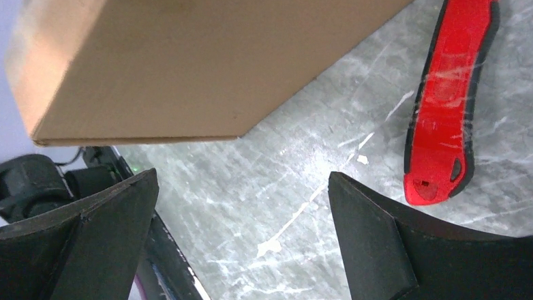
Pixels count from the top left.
Which way is the red utility knife at [439, 155], left or right of the gripper jaws? Hmm, right.
Along the approach direction, how far must the gripper still advance to reach the box at [154, 60]? The box at [154, 60]: 1.8 inches.
tcp to the red utility knife at [439, 155] along the approach axis, how far 1.2 inches.
How far must I translate sideways so my jaws align with the box at [154, 60]? Around 1.8 inches to the left.
